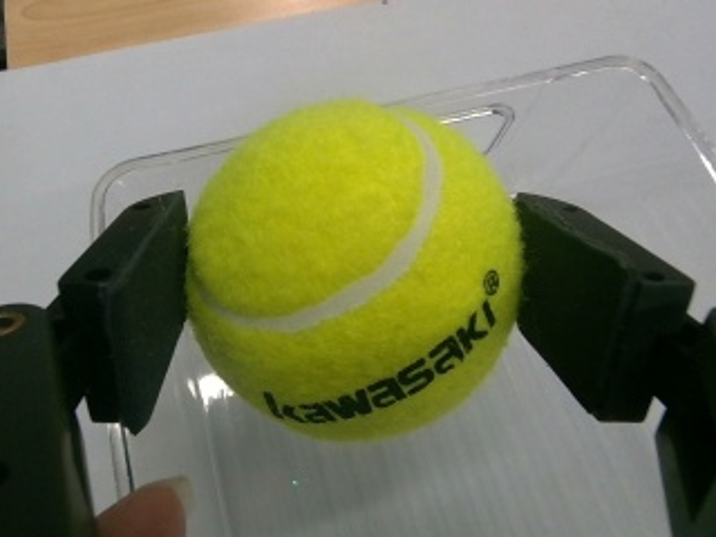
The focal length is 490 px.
the point at [204, 455] camera distance (m):
0.155
ball position in the image:
[352, 269]
which nearer the point at [388, 318] vs the point at [21, 200]:
point at [388, 318]
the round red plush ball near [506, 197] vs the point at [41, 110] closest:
Not visible.
